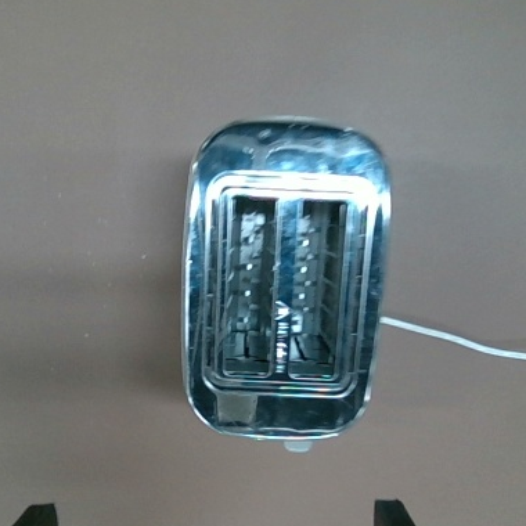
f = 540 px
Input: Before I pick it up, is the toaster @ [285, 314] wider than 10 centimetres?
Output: yes
